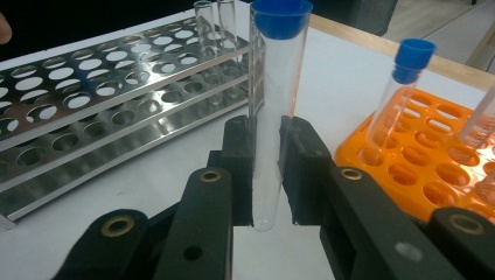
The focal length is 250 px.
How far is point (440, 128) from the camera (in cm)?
19.5
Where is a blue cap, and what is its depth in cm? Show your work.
Position in the image: (417, 49)
Opposite edges: (397, 54), (423, 67)
Size in the image = sqrt((423 - 397)^2 + (67 - 54)^2) = 29 px
True size: about 1.4 cm
Distance from the camera = focal length * true size / size in the image = 250 * 1.4 / 29 = 12.1 cm
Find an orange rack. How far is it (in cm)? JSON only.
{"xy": [429, 173], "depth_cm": 16.4}
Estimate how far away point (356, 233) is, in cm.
5.6
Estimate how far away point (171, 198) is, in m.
0.210
